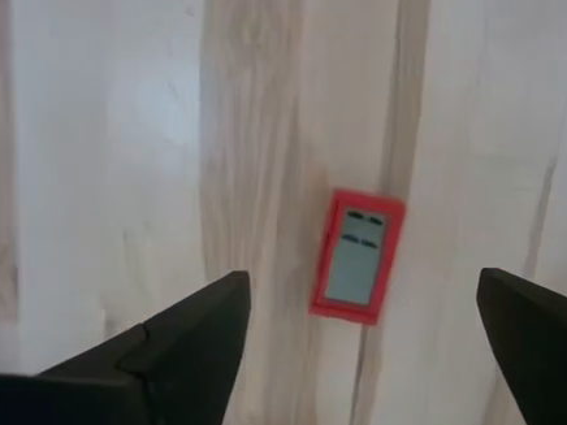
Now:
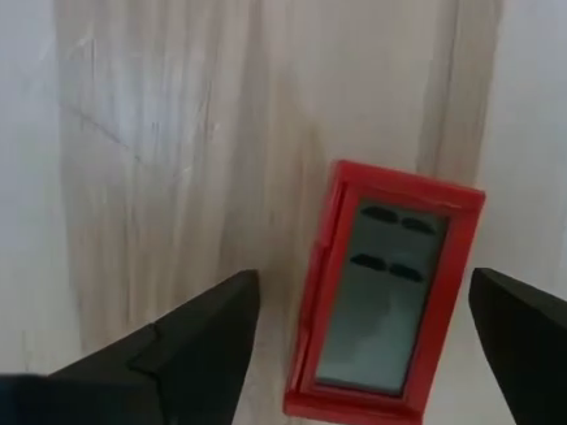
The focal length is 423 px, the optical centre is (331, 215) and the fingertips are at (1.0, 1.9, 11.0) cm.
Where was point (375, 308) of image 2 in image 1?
[354, 262]
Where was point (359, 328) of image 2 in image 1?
[346, 272]
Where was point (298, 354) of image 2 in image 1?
[315, 285]
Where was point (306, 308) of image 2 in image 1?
[318, 262]
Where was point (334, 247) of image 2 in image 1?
[333, 233]
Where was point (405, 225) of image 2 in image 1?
[368, 220]
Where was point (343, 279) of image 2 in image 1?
[338, 248]
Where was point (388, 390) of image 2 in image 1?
[361, 304]
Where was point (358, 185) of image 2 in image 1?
[344, 201]
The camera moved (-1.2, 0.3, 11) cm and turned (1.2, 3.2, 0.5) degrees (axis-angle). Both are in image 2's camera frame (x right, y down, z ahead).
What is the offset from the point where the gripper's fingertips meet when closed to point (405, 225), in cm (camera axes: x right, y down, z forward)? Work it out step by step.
In image 1: (368, 220)
Lens distortion: small
Without the rotation = (368, 220) rotated by (-1.2, -3.2, -0.5) degrees = (344, 229)
Disparity in x = 344 − 405 = -61 px
Pixels from centre = 344 − 331 = 13 px
Depth = (focal length × move right − pixels from centre × move ahead) / disparity = (423 × (-1.2) − 13 × 11) / (-61) = (-507.6 − 143) / (-61) = -650.6 / (-61) = 10.7 cm
Right of the camera = (x − centre x) × depth / focal length = (405 − 331) × 10.7 / 423 = 1.9 cm
Down from the camera = (y − centre y) × depth / focal length = (225 − 215) × 10.7 / 423 = 0.3 cm
From the fingertips = (right, down, depth) − fingertips = (1.9, 0.3, 10.7) − (1.0, 1.9, 11.0) = (0.9, -1.6, -0.3) cm
Between the fingers? maybe
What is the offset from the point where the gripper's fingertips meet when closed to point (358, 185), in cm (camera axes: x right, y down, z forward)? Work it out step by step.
In image 1: (344, 201)
Lens distortion: small
Without the rotation = (344, 201) rotated by (-1.2, -3.2, -0.5) degrees = (320, 210)
Disparity in x = 320 − 358 = -38 px
Pixels from centre = 320 − 331 = -11 px
Depth = (focal length × move right − pixels from centre × move ahead) / disparity = (423 × (-1.2) − (-11) × 11) / (-38) = (-507.6 − (-121)) / (-38) = -386.6 / (-38) = 10.2 cm
Right of the camera = (x − centre x) × depth / focal length = (358 − 331) × 10.2 / 423 = 0.7 cm
Down from the camera = (y − centre y) × depth / focal length = (185 − 215) × 10.2 / 423 = -0.7 cm
From the fingertips = (right, down, depth) − fingertips = (0.7, -0.7, 10.2) − (1.0, 1.9, 11.0) = (-0.3, -2.6, -0.8) cm
Between the fingers? no
